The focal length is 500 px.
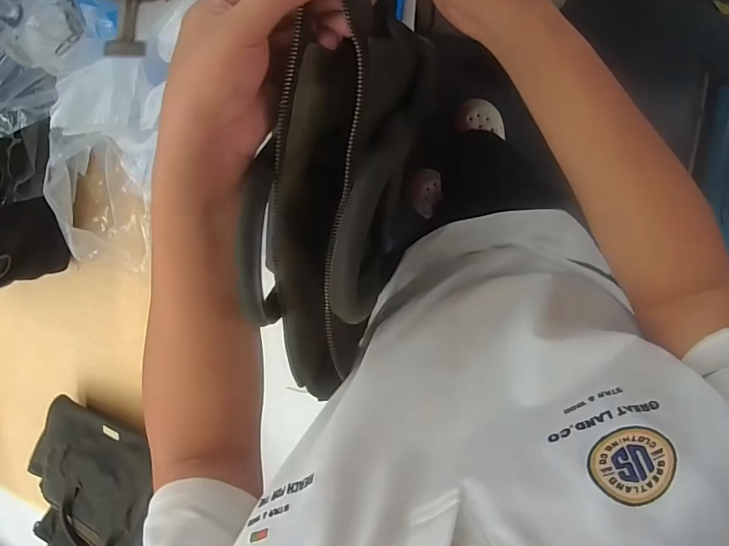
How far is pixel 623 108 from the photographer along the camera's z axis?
23.9 cm

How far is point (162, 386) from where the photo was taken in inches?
11.86

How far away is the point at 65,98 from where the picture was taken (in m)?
0.357

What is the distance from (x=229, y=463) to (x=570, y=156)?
29.9 centimetres

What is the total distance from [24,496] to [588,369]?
3.309 feet

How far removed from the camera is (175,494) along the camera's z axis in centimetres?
28.4

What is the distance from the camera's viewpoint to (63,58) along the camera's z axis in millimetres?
336

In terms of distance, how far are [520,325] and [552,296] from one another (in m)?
0.043

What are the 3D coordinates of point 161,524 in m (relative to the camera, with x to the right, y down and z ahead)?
(-0.125, 0.158, 0.265)

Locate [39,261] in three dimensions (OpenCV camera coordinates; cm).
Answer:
(-39.5, -1.9, 51.8)

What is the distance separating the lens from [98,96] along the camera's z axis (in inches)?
14.79

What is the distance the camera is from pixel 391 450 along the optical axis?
25.4 centimetres

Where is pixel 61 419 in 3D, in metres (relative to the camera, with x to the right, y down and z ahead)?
(-0.438, 0.212, 0.609)

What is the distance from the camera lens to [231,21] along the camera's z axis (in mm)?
212

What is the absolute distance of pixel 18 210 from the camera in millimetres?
484
